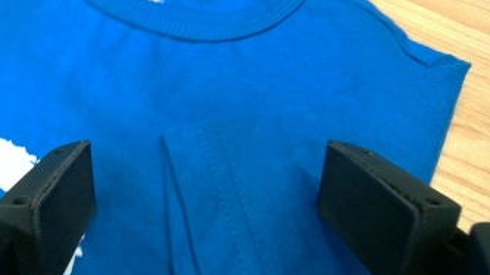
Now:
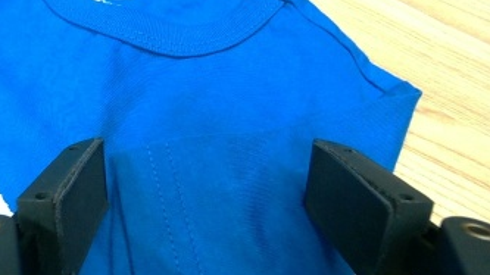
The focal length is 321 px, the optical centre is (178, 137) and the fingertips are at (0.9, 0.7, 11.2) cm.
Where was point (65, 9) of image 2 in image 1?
[101, 2]
